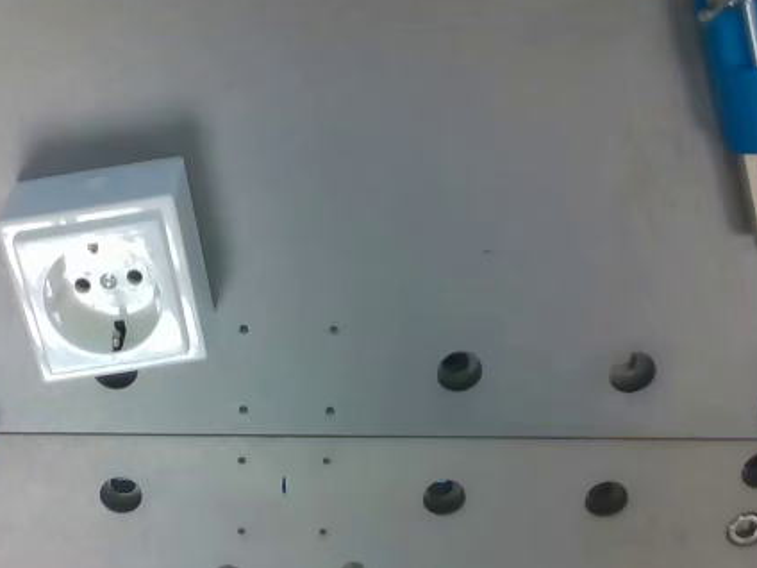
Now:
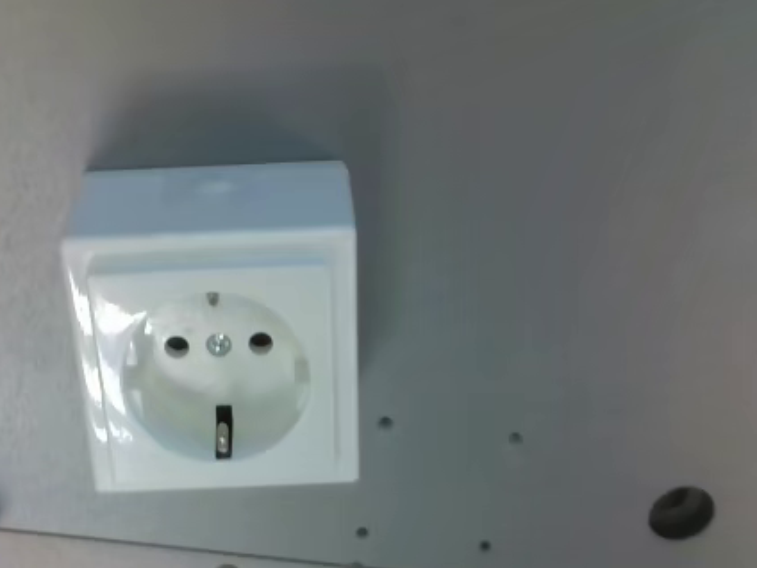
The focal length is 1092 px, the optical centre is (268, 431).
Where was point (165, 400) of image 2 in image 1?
[79, 320]
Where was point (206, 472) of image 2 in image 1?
[106, 361]
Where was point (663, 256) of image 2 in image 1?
[402, 194]
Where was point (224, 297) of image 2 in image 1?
[101, 247]
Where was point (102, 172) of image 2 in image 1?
[28, 181]
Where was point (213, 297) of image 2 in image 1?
[93, 247]
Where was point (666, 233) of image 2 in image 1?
[401, 178]
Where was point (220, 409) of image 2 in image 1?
[117, 323]
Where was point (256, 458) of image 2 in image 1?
[136, 349]
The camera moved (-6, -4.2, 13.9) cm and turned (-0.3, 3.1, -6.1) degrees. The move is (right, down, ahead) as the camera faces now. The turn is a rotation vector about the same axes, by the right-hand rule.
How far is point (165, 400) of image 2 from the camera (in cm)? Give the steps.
In image 1: (79, 320)
Lens distortion: small
Without the rotation = (79, 320) rotated by (0.3, -3.1, 6.1) degrees = (31, 290)
Shift in x = 31 - 165 = -134 px
Pixels from centre = 31 - 268 = -237 px
Depth = (focal length · move right - pixels from centre · move ahead) / shift = (1092 · (-6) - (-237) · 13.9) / (-134) = (-6552 - (-3294.3)) / (-134) = -3257.7 / (-134) = 24.3 cm
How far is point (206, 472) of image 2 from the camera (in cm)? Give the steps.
In image 1: (106, 361)
Lens distortion: small
Without the rotation = (106, 361) rotated by (0.3, -3.1, 6.1) degrees = (54, 334)
Shift in x = 54 - 206 = -152 px
Pixels from centre = 54 - 268 = -214 px
Depth = (focal length · move right - pixels from centre · move ahead) / shift = (1092 · (-6) - (-214) · 13.9) / (-152) = (-6552 - (-2974.6)) / (-152) = -3577.4 / (-152) = 23.5 cm
